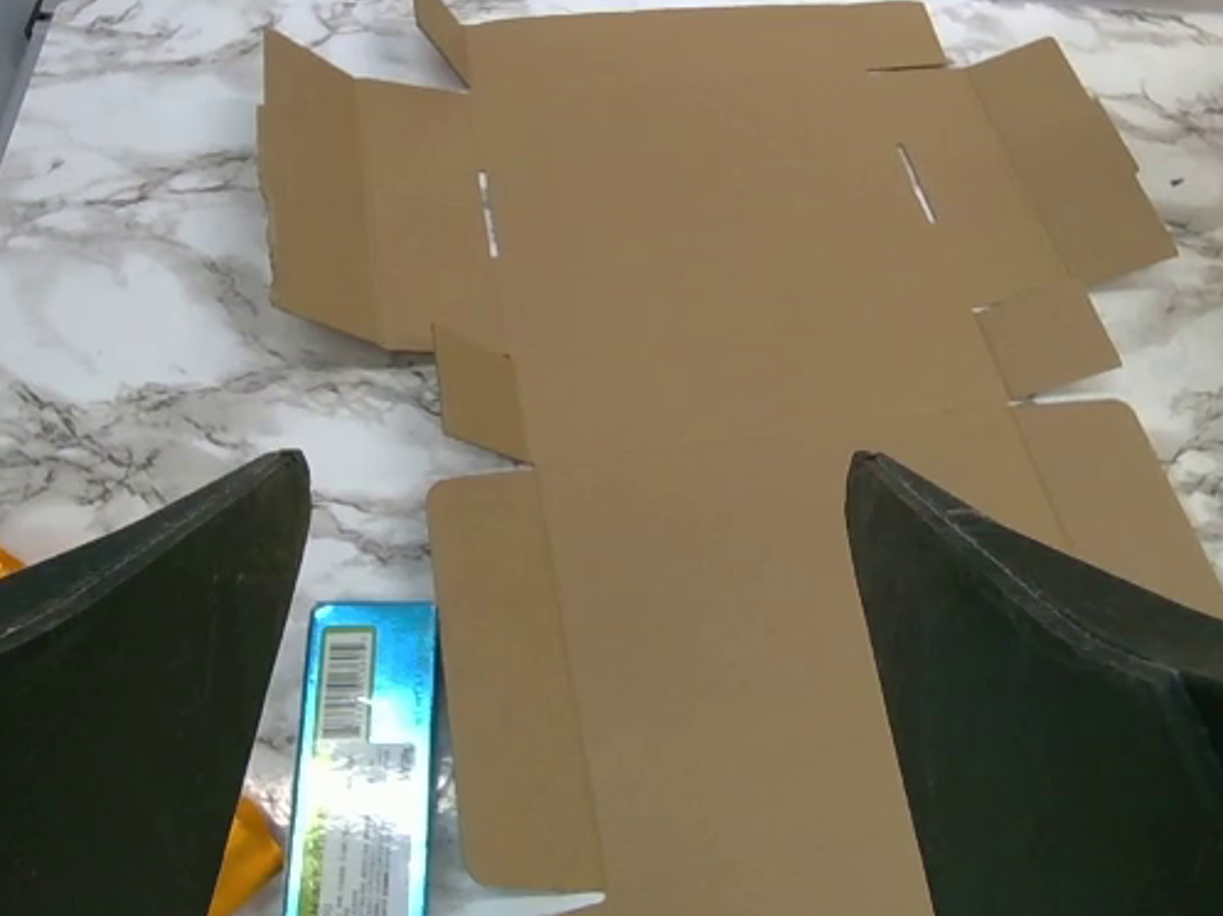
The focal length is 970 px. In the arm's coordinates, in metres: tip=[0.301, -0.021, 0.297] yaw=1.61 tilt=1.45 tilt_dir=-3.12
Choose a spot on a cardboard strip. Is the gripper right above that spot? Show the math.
Cardboard strip: pixel (527, 816)
Where the gripper would land: (514, 780)
Gap right in the image ~ 0.005 m
Gap up in the image ~ -0.013 m
Image right, in the arm's axes = (cos(yaw), sin(yaw)) = (cos(1.61), sin(1.61)) = (-0.039, 0.999)
Image up, in the arm's axes = (-sin(yaw), cos(yaw)) = (-0.999, -0.039)
Move = gap right * image right + gap up * image up = 0.005 * (-0.039, 0.999) + (-0.013) * (-0.999, -0.039) = (0.013, 0.006) m
Goal = tip + move = (0.301, -0.021) + (0.013, 0.006) = (0.314, -0.015) m
Length of the move = sqrt(0.013**2 + 0.006**2) = 0.014 m
Lined up (within 0.02 m)? 0.014 < 0.02, so yes
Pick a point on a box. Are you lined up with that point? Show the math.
Box: pixel (365, 749)
Where the gripper would land: (514, 780)
Gap right in the image ~ -0.056 m
Gap up in the image ~ 0.003 m
Image right, in the arm's axes = (cos(yaw), sin(yaw)) = (cos(1.61), sin(1.61)) = (-0.039, 0.999)
Image up, in the arm's axes = (-sin(yaw), cos(yaw)) = (-0.999, -0.039)
Move = gap right * image right + gap up * image up = -0.056 * (-0.039, 0.999) + 0.003 * (-0.999, -0.039) = (-0.001, -0.056) m
Goal = tip + move = (0.301, -0.021) + (-0.001, -0.056) = (0.300, -0.077) m
Length of the move = sqrt((-0.001)**2 + (-0.056)**2) = 0.056 m
Lined up (within 0.02 m)? 0.056 >= 0.02, so no
